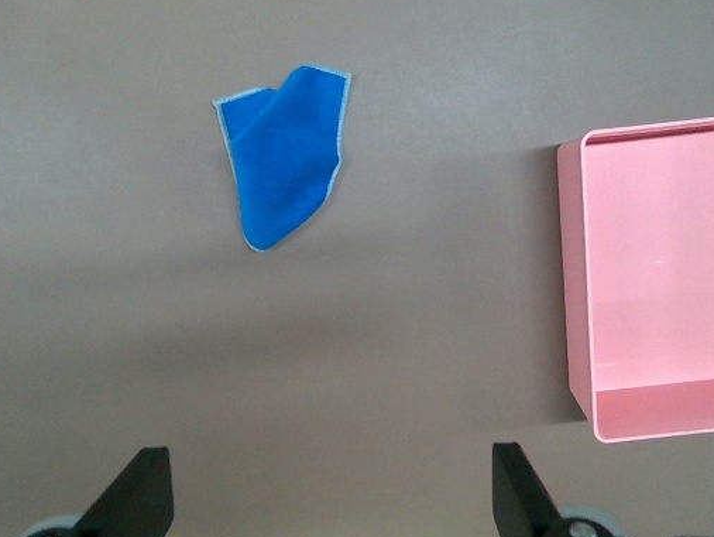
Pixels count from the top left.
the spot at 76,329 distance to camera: 67.7 centimetres
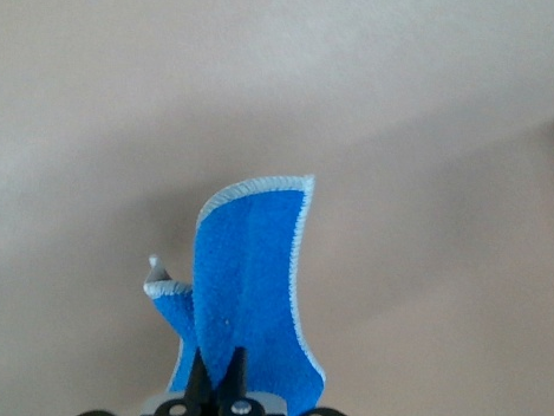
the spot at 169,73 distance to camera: 35.2 centimetres
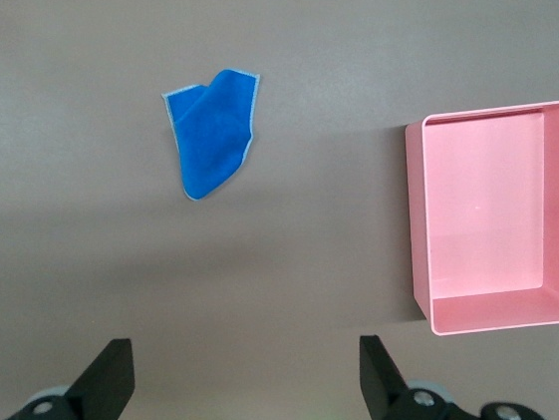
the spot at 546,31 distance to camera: 59.1 centimetres
